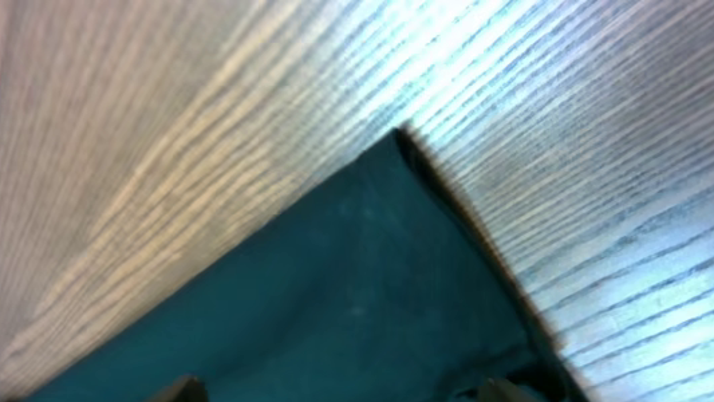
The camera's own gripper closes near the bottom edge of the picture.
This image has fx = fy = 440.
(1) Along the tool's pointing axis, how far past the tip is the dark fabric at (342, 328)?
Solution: The along-axis distance from the fingertips to the dark fabric at (342, 328) works out to 4.5 in.
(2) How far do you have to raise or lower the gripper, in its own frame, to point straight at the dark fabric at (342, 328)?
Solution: The gripper's vertical error to the dark fabric at (342, 328), expressed in its own frame, is 2.6 in down.
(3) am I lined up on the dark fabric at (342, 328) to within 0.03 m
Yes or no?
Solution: No
